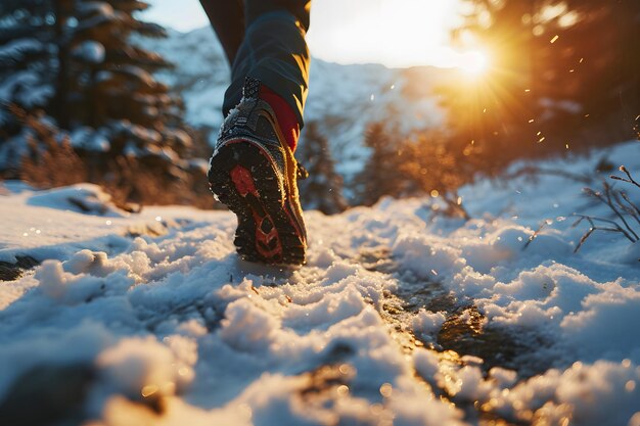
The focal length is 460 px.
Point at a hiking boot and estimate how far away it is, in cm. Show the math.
Pixel: (260, 182)
Edges: (247, 78), (276, 264)
Span in the image = √((276 - 247)² + (264 - 78)²) = 188 px
Real span ≈ 26.0 cm
Distance = focal length × real span / span in the image = 460 × 26.0 / 188 = 63.6 cm
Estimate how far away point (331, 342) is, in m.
0.434
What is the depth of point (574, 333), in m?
0.448
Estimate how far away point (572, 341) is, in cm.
44.3
